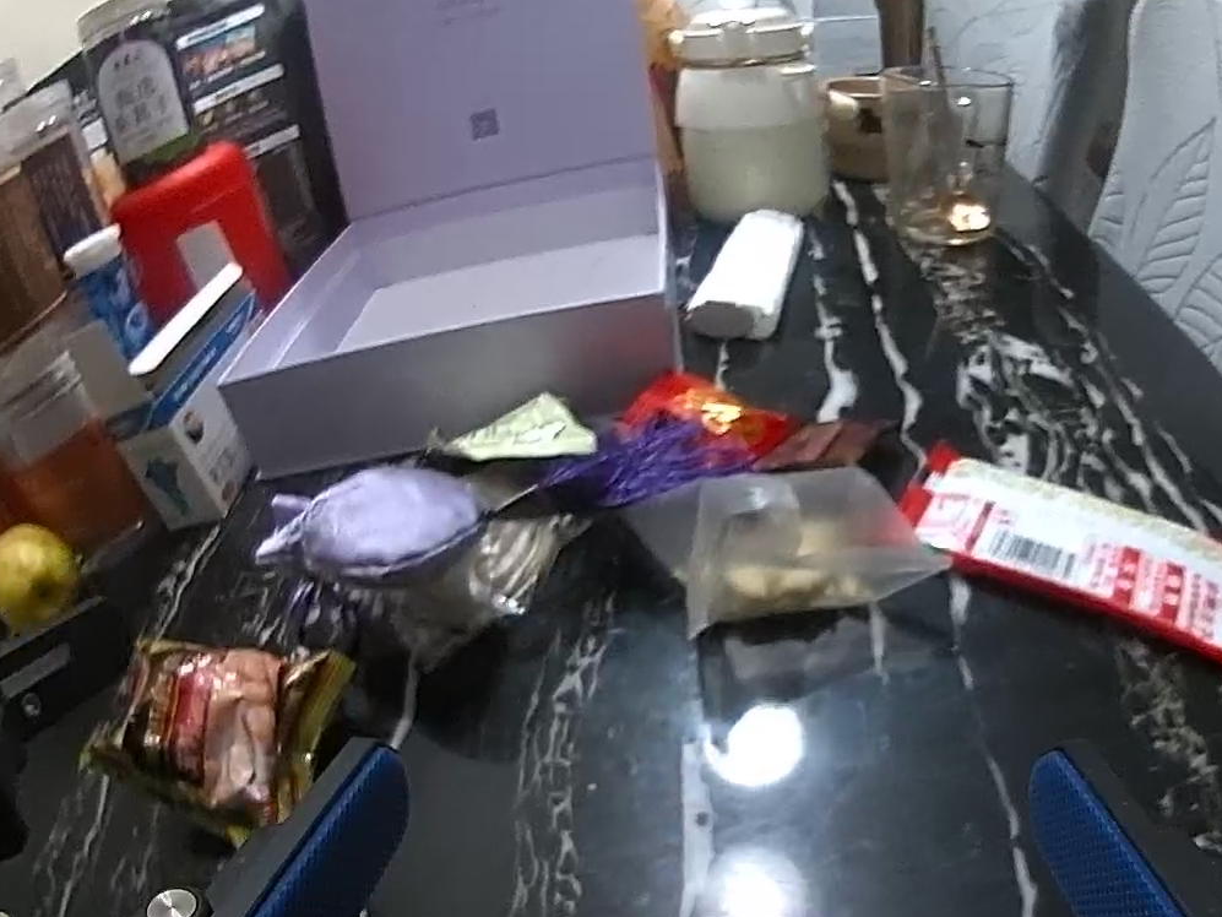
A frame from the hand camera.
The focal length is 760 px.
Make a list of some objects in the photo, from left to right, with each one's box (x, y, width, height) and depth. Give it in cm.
1. clear plastic pouch: [629, 468, 321, 168], 21.3 cm
2. drinking glass: [881, 66, 133, 179], 39.1 cm

